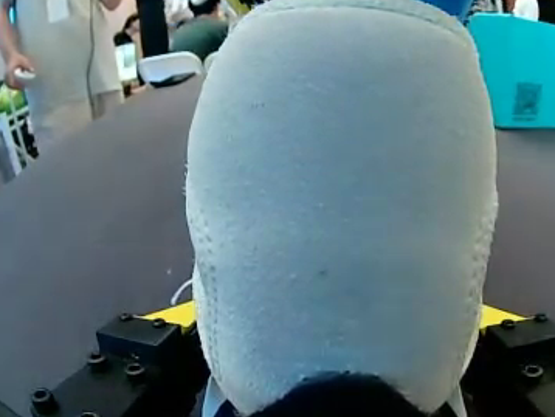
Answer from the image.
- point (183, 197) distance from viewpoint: 10.0 inches.
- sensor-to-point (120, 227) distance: 8.8 inches.
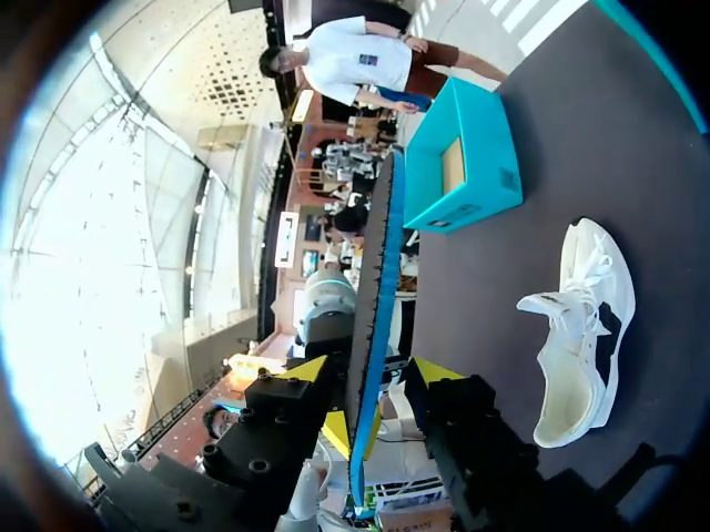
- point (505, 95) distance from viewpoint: 14.4 inches.
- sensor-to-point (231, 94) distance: 155.6 inches.
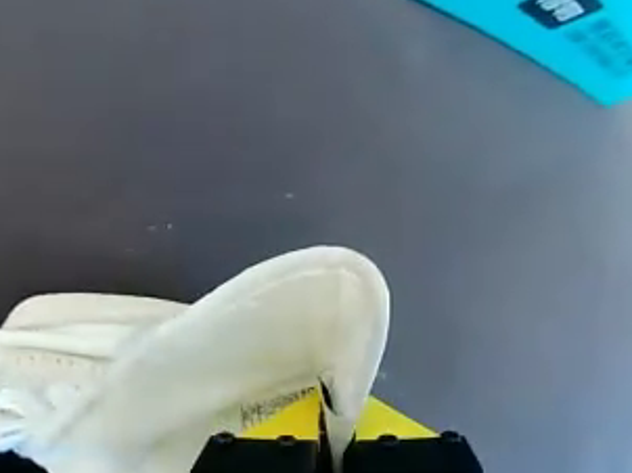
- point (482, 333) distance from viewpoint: 10.3 inches.
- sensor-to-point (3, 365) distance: 4.3 inches.
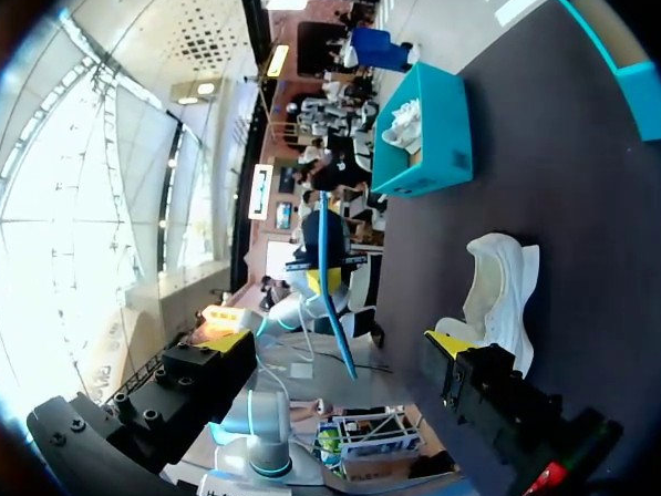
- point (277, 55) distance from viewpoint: 177.8 inches.
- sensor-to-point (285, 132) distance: 270.5 inches.
